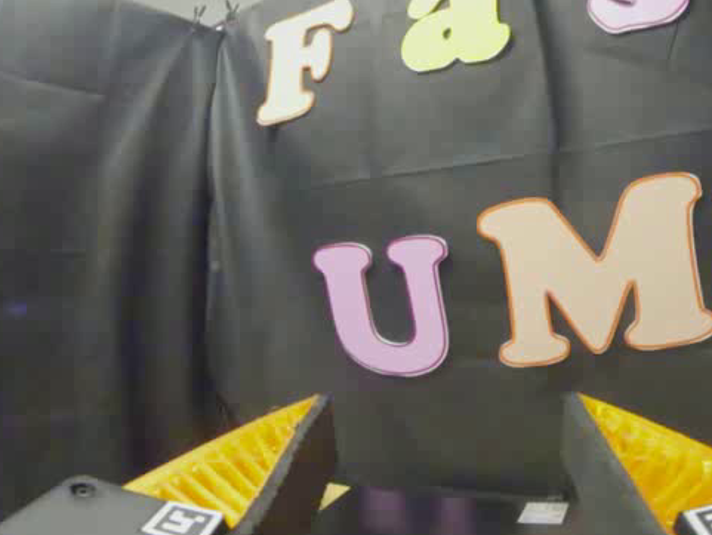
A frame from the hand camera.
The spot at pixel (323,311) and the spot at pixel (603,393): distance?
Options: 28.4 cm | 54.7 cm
54.7 cm
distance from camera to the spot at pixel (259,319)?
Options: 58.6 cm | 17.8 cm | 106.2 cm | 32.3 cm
106.2 cm
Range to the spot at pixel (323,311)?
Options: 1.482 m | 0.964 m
0.964 m
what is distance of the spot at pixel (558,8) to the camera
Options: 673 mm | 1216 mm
673 mm
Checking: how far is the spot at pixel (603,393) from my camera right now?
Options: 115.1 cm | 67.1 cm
67.1 cm
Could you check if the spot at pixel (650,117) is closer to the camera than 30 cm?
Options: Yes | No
No
